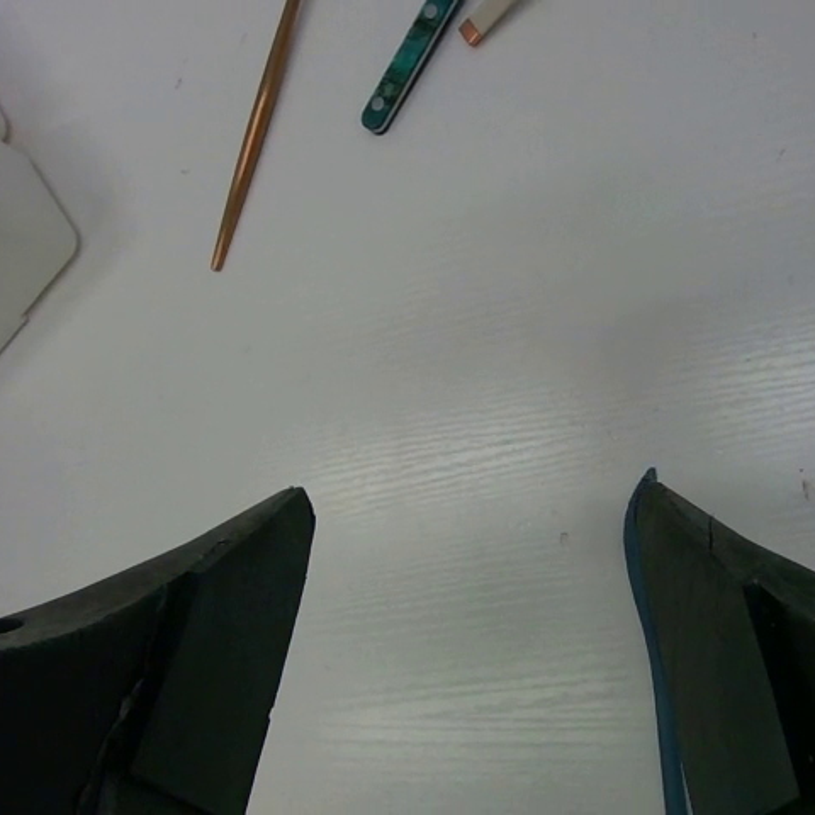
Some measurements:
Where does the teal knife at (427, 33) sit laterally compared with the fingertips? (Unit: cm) 2.4 left
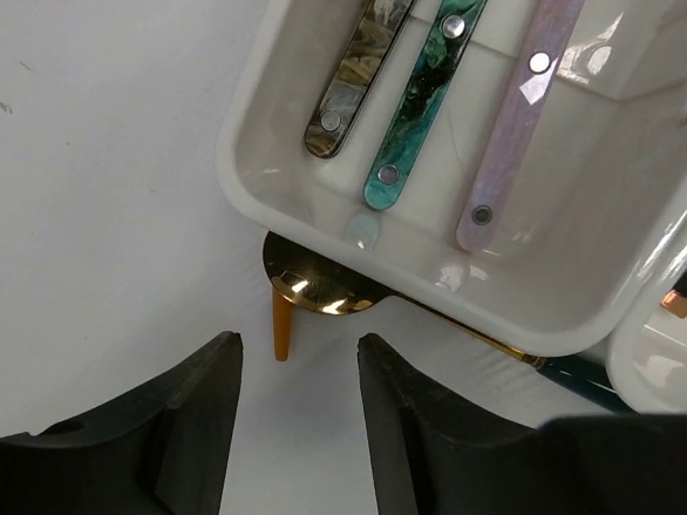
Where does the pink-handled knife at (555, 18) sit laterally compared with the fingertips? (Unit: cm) 7.5 right
